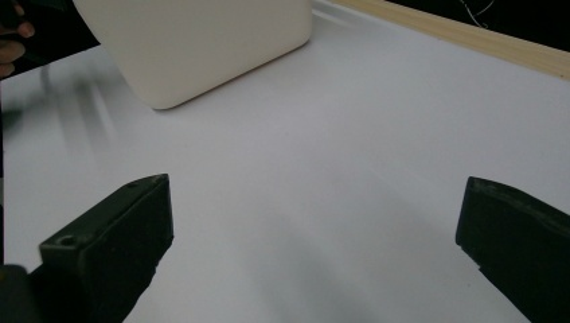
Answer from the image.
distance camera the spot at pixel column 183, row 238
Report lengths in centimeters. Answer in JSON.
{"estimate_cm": 22.5}

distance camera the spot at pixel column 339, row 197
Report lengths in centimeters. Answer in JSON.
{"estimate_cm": 22.8}

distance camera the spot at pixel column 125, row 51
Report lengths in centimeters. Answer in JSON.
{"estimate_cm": 27.8}

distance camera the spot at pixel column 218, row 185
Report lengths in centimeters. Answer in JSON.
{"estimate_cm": 25.5}

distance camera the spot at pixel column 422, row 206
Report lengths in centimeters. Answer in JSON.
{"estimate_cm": 21.1}

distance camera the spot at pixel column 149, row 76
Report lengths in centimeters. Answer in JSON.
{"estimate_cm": 30.3}

